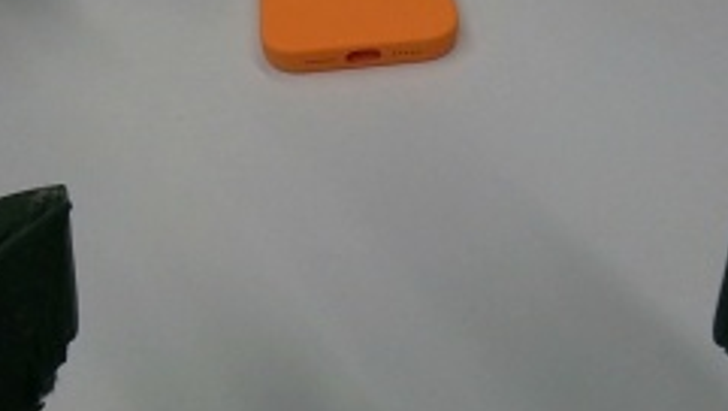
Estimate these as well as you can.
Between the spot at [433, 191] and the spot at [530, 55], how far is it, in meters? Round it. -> approx 0.08 meters
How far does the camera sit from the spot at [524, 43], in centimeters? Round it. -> Around 25 centimeters.
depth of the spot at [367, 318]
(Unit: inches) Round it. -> Close to 7 inches.
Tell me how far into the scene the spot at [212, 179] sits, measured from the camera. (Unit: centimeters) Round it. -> 22 centimeters from the camera.
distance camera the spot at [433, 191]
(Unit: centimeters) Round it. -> The spot at [433, 191] sits about 21 centimeters away.
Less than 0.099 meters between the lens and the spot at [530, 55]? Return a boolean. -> False
